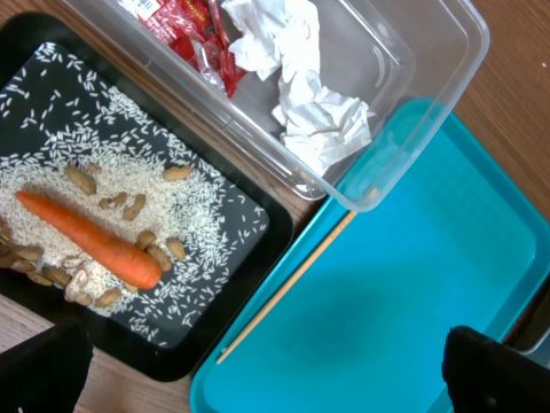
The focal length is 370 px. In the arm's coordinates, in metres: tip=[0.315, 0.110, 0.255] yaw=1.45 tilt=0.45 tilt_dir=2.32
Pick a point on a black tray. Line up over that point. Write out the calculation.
Black tray: pixel (31, 29)
Where the gripper would land: (182, 211)
Offset right in the picture ≈ -0.112 m
Offset up in the picture ≈ 0.145 m
Picture right, in the arm's axes = (cos(yaw), sin(yaw)) = (cos(1.45), sin(1.45)) = (0.121, 0.993)
Picture up, in the arm's axes = (-sin(yaw), cos(yaw)) = (-0.993, 0.121)
Move = offset right × picture right + offset up × picture up = -0.112 × (0.121, 0.993) + 0.145 × (-0.993, 0.121) = (-0.158, -0.094) m
Goal = tip + move = (0.315, 0.110) + (-0.158, -0.094) = (0.157, 0.016) m
Length of the move = √((-0.158)² + (-0.094)²) = 0.184 m
Lined up before the move (within 0.02 m)? 0.184 ≥ 0.02, so no
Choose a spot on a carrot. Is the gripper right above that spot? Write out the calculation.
Carrot: pixel (125, 259)
Where the gripper would land: (182, 211)
Offset right in the picture ≈ -0.049 m
Offset up in the picture ≈ -0.036 m
Picture right, in the arm's axes = (cos(yaw), sin(yaw)) = (cos(1.45), sin(1.45)) = (0.121, 0.993)
Picture up, in the arm's axes = (-sin(yaw), cos(yaw)) = (-0.993, 0.121)
Move = offset right × picture right + offset up × picture up = -0.049 × (0.121, 0.993) + (-0.036) × (-0.993, 0.121) = (0.030, -0.053) m
Goal = tip + move = (0.315, 0.110) + (0.030, -0.053) = (0.345, 0.057) m
Length of the move = √(0.030² + (-0.053)²) = 0.061 m
Lined up (within 0.02 m)? 0.061 ≥ 0.02, so no
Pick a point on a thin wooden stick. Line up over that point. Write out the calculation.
Thin wooden stick: pixel (256, 322)
Where the gripper would land: (182, 211)
Offset right in the picture ≈ 0.070 m
Offset up in the picture ≈ -0.114 m
Picture right, in the arm's axes = (cos(yaw), sin(yaw)) = (cos(1.45), sin(1.45)) = (0.121, 0.993)
Picture up, in the arm's axes = (-sin(yaw), cos(yaw)) = (-0.993, 0.121)
Move = offset right × picture right + offset up × picture up = 0.070 × (0.121, 0.993) + (-0.114) × (-0.993, 0.121) = (0.122, 0.056) m
Goal = tip + move = (0.315, 0.110) + (0.122, 0.056) = (0.437, 0.166) m
Length of the move = √(0.122² + 0.056²) = 0.134 m
Lined up before the move (within 0.02 m)? 0.134 ≥ 0.02, so no
